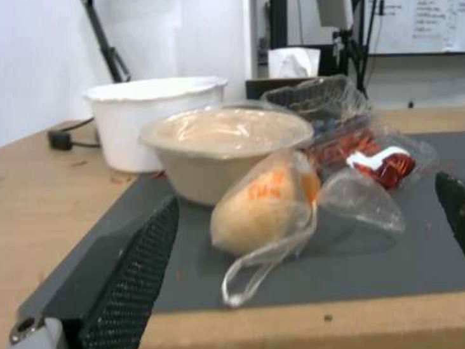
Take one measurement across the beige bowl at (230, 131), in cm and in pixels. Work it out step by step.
True size ≈ 15.5 cm
Opposite edges: (166, 173), (269, 107)
Size in the image = sqrt((269 - 166)^2 + (173 - 107)^2) = 122 px
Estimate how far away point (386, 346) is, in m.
0.21
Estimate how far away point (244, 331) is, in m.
0.21
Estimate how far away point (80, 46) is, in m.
0.79
